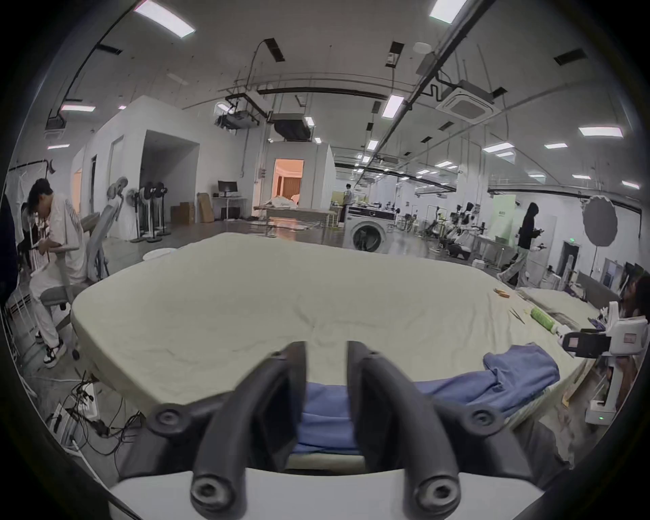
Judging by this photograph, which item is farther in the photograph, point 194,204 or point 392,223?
point 194,204

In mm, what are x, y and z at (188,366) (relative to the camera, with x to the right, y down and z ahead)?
(-250, 194, 254)

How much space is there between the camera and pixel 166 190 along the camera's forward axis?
9.712 ft

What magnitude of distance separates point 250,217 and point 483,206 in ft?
28.556

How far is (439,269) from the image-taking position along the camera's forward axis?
1.061 meters

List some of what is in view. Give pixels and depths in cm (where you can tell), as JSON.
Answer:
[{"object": "blue shirt", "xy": [492, 380]}, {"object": "table", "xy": [246, 310], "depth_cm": 46.6}]

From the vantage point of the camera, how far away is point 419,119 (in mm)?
6103

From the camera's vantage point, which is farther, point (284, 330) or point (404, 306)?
point (404, 306)

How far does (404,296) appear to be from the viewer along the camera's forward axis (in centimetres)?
67.0

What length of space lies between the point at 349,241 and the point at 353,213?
1.152 feet

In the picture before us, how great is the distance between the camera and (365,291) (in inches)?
26.71

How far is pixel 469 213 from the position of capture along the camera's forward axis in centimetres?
405.8

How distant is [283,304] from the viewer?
0.523m

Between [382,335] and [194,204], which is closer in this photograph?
[382,335]

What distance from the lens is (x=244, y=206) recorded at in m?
6.351

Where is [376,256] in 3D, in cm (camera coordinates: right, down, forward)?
(31.5, -2.5, 116.5)

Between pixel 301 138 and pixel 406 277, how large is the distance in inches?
275.12

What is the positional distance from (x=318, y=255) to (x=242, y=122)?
653.1 centimetres
